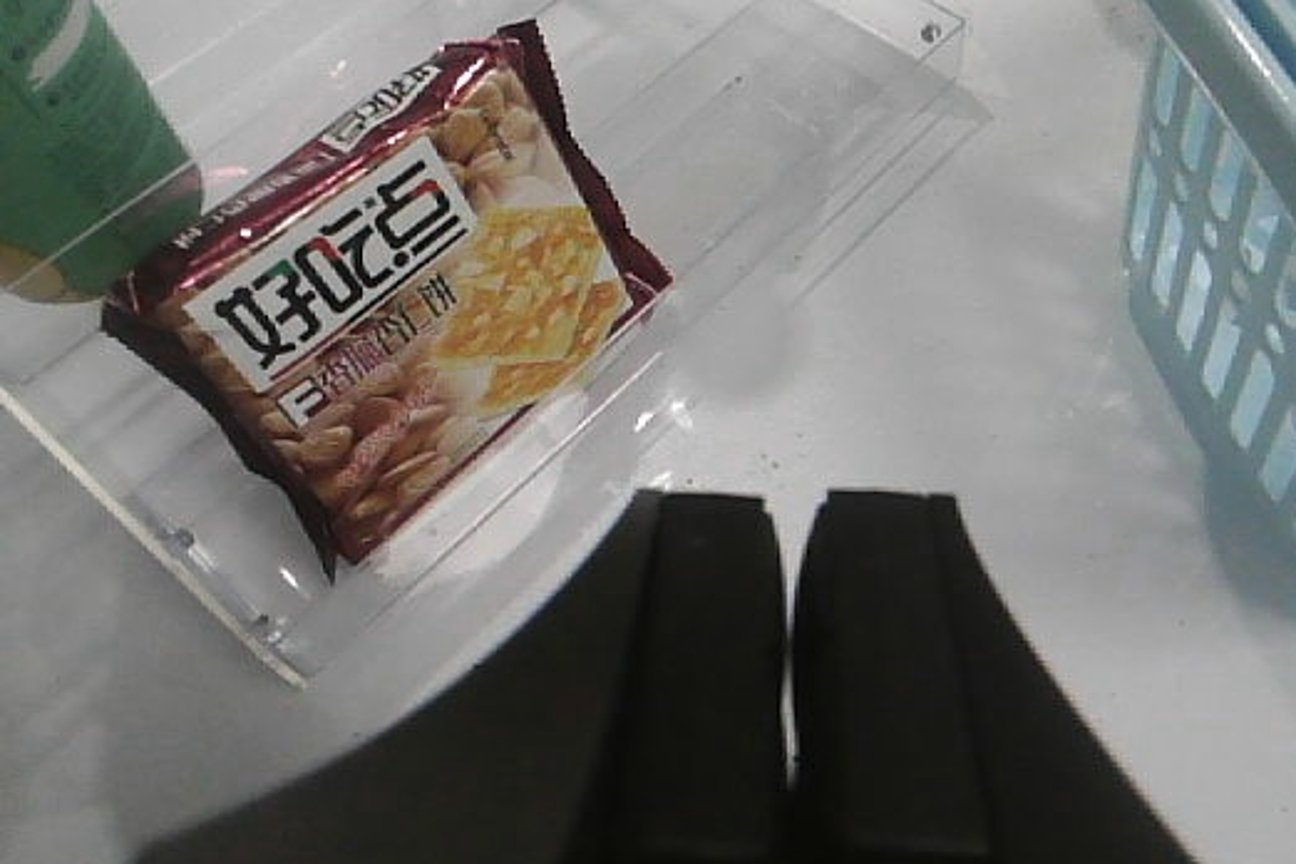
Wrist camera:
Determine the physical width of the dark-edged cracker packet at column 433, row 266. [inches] 5.3
